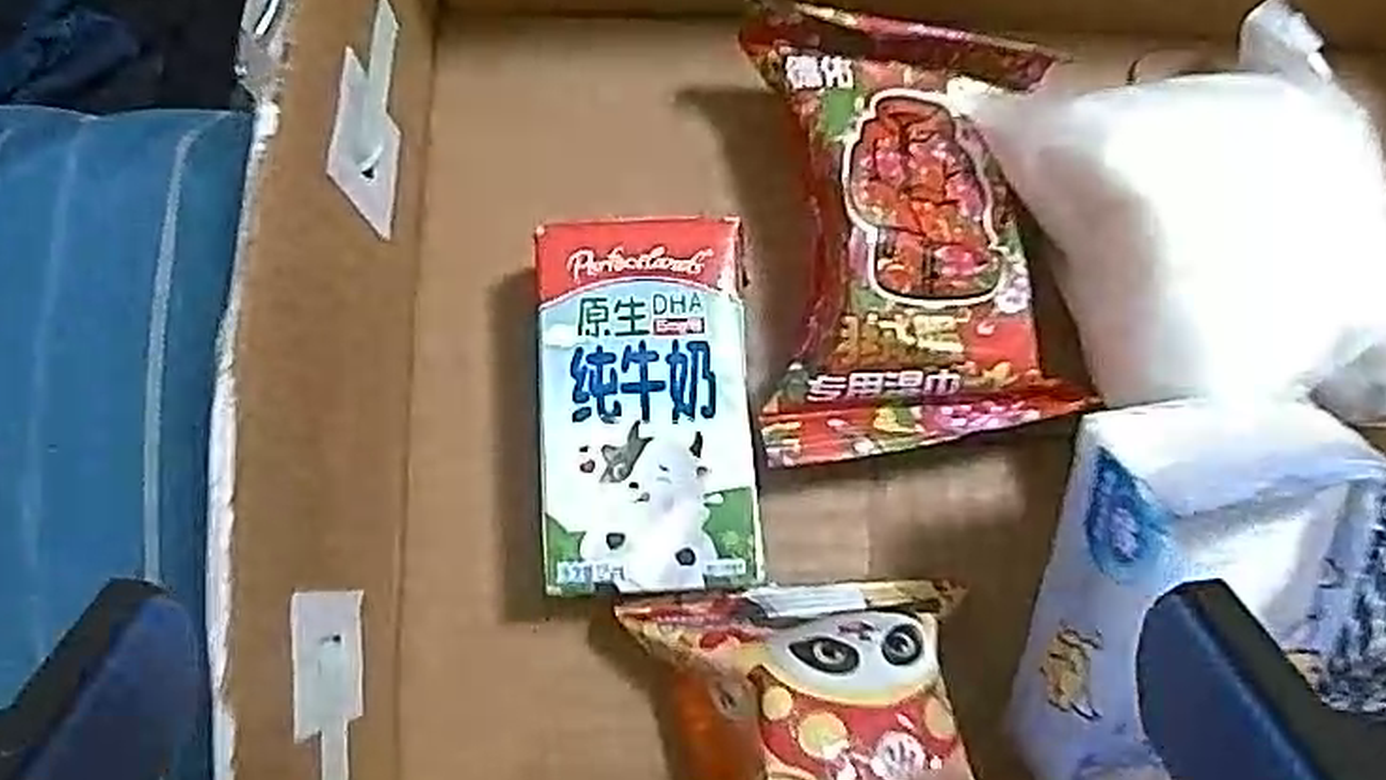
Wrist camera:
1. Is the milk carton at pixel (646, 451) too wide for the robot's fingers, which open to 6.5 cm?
No
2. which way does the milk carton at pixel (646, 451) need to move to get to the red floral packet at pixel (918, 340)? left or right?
Right
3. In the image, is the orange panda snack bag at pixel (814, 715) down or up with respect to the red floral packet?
Down
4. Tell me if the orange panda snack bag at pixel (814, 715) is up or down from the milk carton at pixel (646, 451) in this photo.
Down
